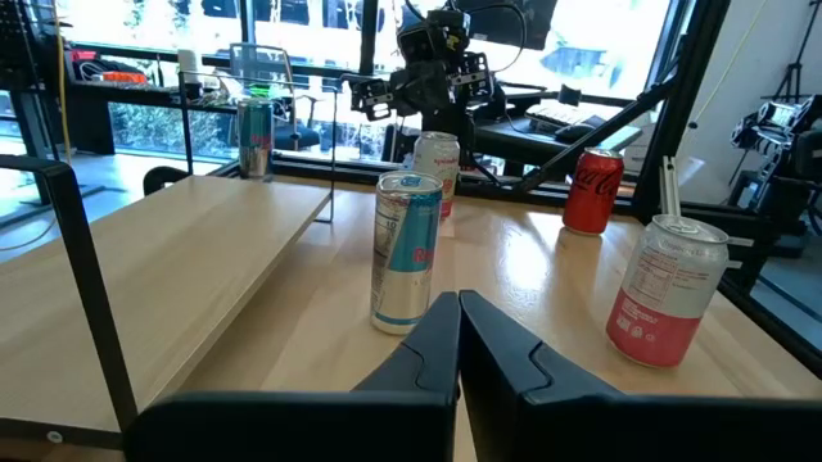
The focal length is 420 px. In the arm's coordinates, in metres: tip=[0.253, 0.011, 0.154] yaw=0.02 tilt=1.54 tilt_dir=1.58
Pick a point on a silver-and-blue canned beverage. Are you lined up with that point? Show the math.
Silver-and-blue canned beverage: at (409, 190)
Spot straight below the gripper: below the image
Gap right in the image ~ -0.011 m
Gap up in the image ~ 0.208 m
Image right, in the arm's axes = (cos(yaw), sin(yaw)) = (cos(0.02), sin(0.02)) = (1.000, 0.020)
Image up, in the arm's axes = (-sin(yaw), cos(yaw)) = (-0.020, 1.000)
Move = gap right * image right + gap up * image up = -0.011 * (1.000, 0.020) + 0.208 * (-0.020, 1.000) = (-0.015, 0.208) m
New position = tip + move = (0.253, 0.011) + (-0.015, 0.208) = (0.238, 0.219) m
Distance to move = sqrt((-0.015)**2 + 0.208**2) = 0.209 m
Lined up (within 0.02 m)? 0.209 >= 0.02, so no
